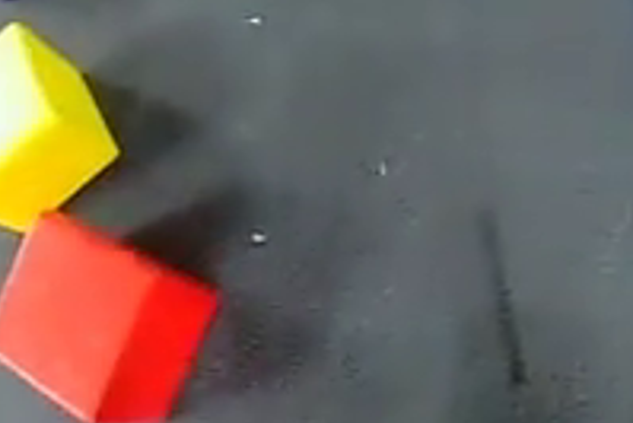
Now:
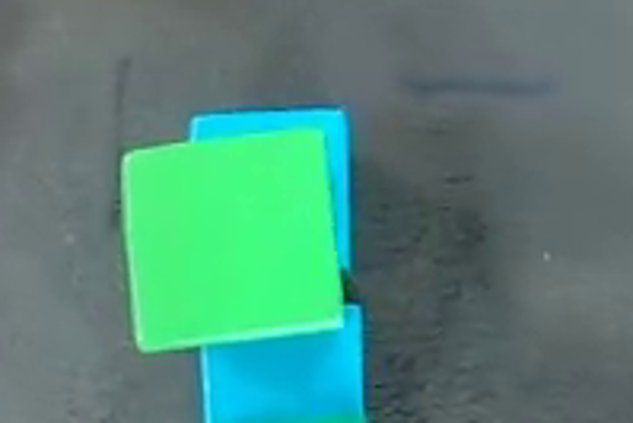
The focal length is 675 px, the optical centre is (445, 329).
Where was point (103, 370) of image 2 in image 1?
out of view
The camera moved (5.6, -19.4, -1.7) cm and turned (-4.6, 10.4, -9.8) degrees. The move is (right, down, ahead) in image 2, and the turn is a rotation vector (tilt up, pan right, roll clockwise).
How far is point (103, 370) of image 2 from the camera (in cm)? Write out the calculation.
In image 1: out of view, so can't triangulate
Estimated depth ≈ 14.3 cm
